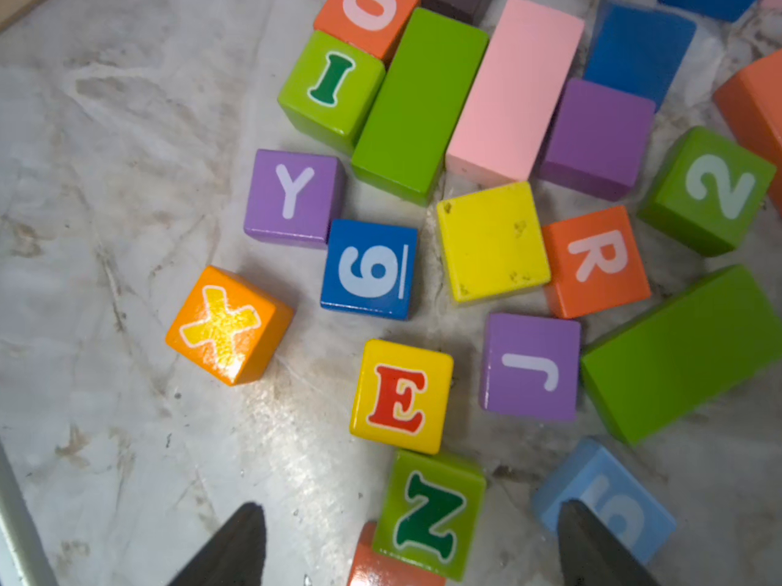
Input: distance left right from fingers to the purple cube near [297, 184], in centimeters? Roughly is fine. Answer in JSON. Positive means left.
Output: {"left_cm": 4}
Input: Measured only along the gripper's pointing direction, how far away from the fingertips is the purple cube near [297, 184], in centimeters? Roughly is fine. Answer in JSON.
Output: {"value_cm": 8}
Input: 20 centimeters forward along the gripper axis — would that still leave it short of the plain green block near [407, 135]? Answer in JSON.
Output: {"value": false}
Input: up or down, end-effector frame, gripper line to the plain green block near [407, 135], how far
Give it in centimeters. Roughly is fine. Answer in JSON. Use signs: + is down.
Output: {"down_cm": -7}
